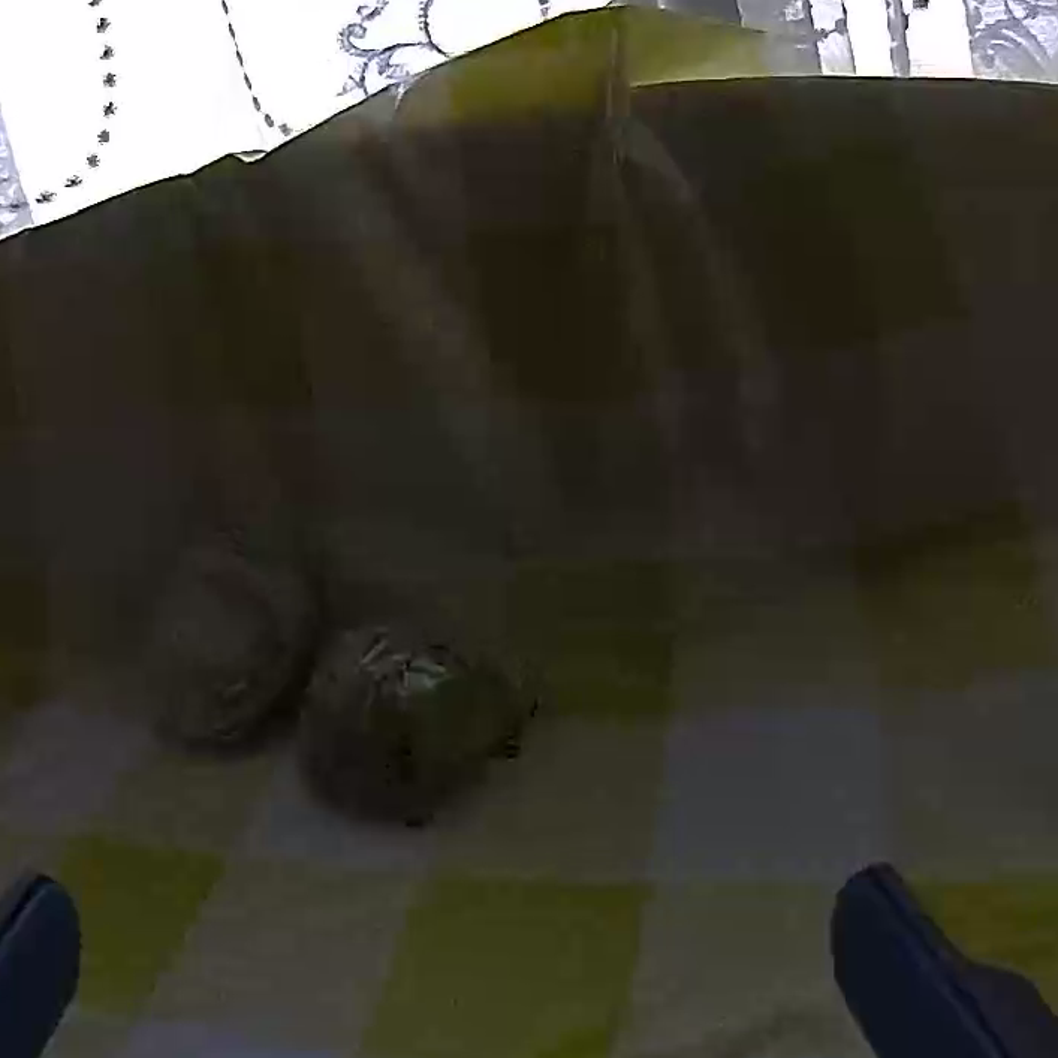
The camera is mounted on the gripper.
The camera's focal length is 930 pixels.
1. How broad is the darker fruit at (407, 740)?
5.3 cm
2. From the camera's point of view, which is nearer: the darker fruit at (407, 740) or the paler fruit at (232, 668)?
the darker fruit
